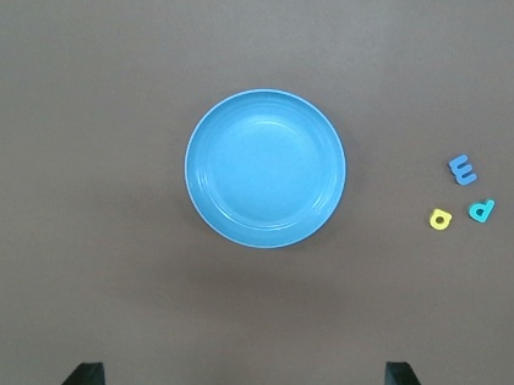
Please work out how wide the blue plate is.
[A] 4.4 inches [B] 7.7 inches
B
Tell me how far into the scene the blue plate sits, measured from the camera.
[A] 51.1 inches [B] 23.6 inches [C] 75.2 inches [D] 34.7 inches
B
